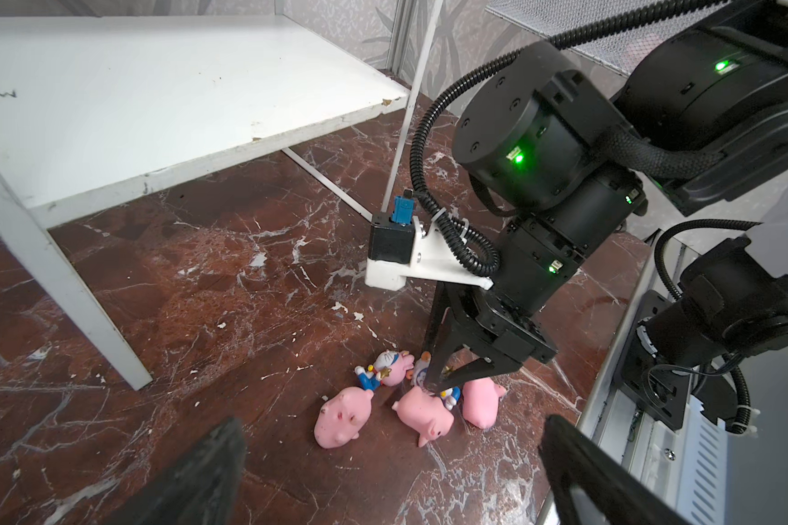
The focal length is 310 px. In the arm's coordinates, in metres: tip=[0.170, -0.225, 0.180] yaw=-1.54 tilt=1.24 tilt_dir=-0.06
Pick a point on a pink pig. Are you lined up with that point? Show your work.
Pink pig: at (419, 408)
Where the gripper would land if it went straight down: (329, 512)
Offset right in the image ≈ 0.062 m
Offset up in the image ≈ 0.061 m
Image right, in the arm's axes = (cos(yaw), sin(yaw)) = (cos(-1.54), sin(-1.54)) = (0.031, -1.000)
Image up, in the arm's axes = (-sin(yaw), cos(yaw)) = (1.000, 0.031)
Move = offset right × image right + offset up × image up = 0.062 × (0.031, -1.000) + 0.061 × (1.000, 0.031) = (0.063, -0.060) m
Target = tip + move = (0.170, -0.225) + (0.063, -0.060) = (0.233, -0.285) m
Distance to move = √(0.063² + (-0.060)²) = 0.087 m
Lined up (within 0.02 m)? 0.087 ≥ 0.02, so no
